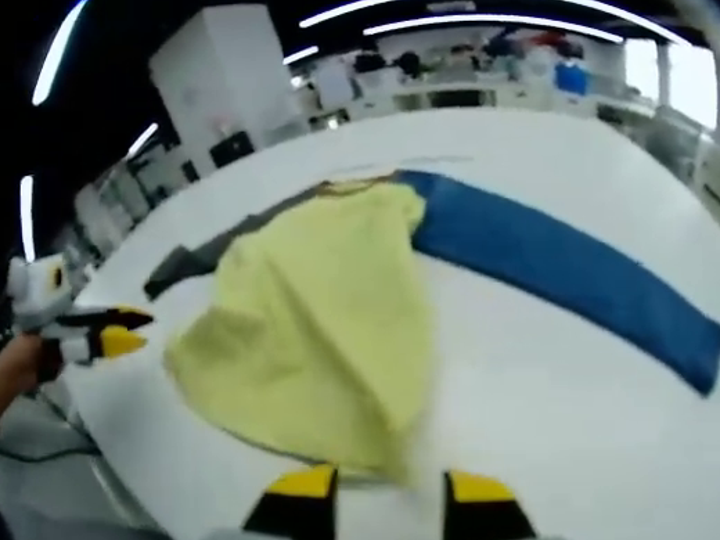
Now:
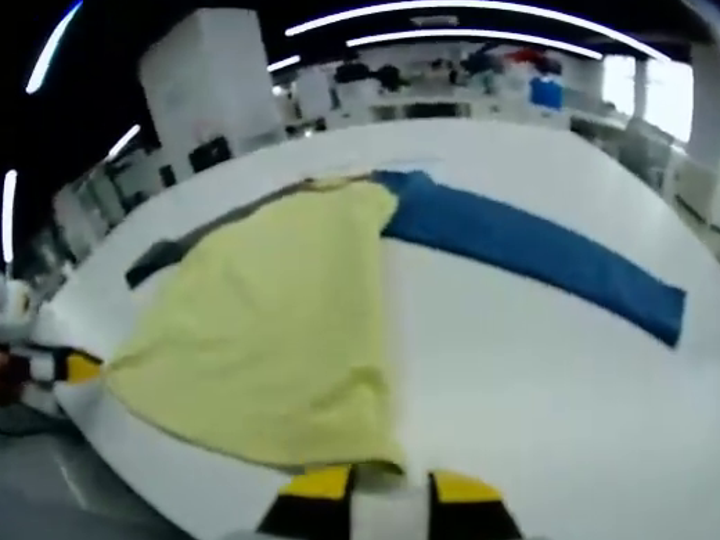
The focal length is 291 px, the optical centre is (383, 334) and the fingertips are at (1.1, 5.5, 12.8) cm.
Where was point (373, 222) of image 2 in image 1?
[401, 226]
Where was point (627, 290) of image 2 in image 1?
[666, 329]
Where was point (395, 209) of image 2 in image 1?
[423, 213]
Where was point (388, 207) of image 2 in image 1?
[415, 209]
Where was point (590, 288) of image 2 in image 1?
[627, 325]
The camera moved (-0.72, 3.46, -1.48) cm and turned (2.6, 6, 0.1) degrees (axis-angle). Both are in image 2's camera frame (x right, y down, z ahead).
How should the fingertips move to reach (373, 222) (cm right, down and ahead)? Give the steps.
Match in image 1: (401, 226)
Lens distortion: too large to triangulate
Depth by eye ~ 28.0 cm
Right of the camera ~ -1.1 cm
Down from the camera ~ -11.4 cm
Offset = (right, down, depth) - fingertips = (-1.1, -11.4, 28.0) - (1.1, 5.5, 12.8) = (-2.2, -16.9, 15.2) cm
Between the fingers? no
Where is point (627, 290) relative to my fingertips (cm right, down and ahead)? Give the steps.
Match in image 1: (666, 329)
Lens distortion: too large to triangulate
Depth by eye ~ 18.1 cm
Right of the camera ~ 20.9 cm
Down from the camera ~ -3.8 cm
Offset = (right, down, depth) - fingertips = (20.9, -3.8, 18.1) - (1.1, 5.5, 12.8) = (19.8, -9.3, 5.3) cm
Between the fingers? no
